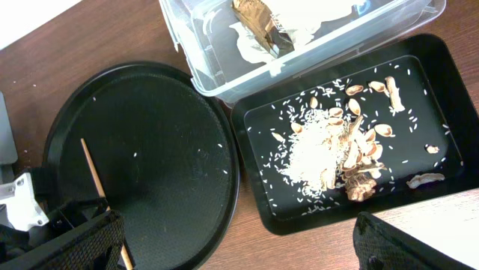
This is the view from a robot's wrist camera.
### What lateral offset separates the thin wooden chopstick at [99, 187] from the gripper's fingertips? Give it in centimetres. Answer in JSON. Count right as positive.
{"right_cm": -24.1}

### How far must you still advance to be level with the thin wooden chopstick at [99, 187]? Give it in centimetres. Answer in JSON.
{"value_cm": 26.8}

